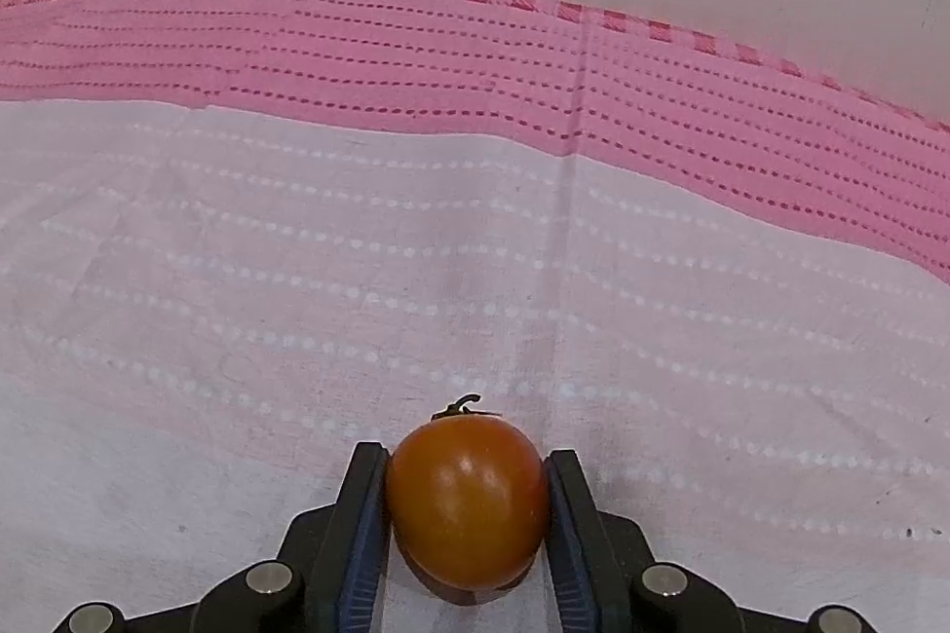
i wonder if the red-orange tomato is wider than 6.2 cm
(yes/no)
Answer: no
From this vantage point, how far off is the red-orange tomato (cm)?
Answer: approx. 9.7 cm
